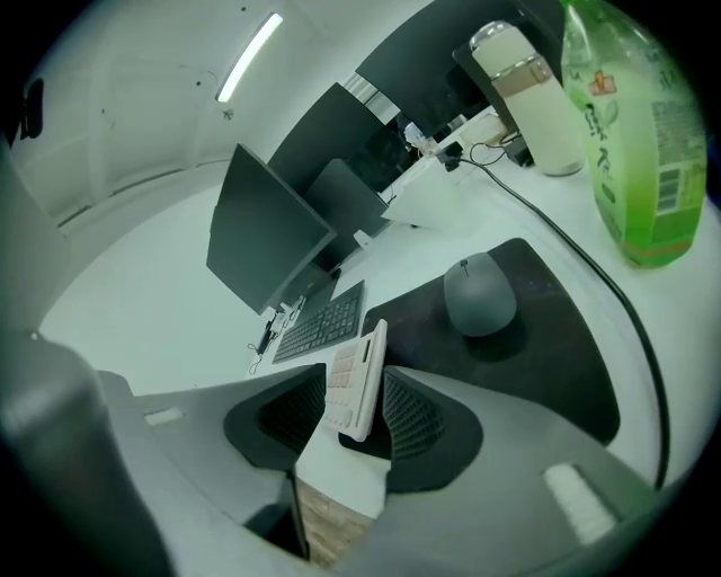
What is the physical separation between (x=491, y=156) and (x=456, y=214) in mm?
212

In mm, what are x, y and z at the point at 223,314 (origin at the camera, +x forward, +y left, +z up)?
(1410, 1348, -282)

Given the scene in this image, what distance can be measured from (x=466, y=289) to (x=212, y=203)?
9.355 ft

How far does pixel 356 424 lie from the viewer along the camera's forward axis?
0.132 metres

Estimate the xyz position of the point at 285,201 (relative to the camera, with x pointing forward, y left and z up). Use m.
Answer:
(0.321, 0.157, 0.180)

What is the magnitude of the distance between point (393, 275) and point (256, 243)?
1.206ft

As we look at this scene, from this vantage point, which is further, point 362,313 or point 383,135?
point 383,135

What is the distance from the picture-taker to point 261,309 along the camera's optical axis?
608mm

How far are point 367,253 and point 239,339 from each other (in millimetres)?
1647

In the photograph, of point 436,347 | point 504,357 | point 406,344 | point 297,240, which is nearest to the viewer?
point 504,357

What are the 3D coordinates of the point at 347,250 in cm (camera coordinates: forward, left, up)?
(56.1, 4.2, 11.9)

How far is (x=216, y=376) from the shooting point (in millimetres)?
1152

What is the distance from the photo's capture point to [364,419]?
12.8cm

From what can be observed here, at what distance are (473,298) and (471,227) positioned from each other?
6.03 inches

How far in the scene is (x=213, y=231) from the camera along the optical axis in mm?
423

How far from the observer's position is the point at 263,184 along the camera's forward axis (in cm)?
30.5

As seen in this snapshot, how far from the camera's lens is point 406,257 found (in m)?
0.313

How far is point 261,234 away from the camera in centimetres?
38.7

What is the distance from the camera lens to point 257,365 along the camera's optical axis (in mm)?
668

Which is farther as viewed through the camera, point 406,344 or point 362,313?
point 362,313

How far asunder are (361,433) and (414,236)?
33.9 centimetres

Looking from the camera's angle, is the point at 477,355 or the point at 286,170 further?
the point at 286,170

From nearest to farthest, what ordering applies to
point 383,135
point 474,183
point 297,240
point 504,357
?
point 504,357 < point 474,183 < point 297,240 < point 383,135
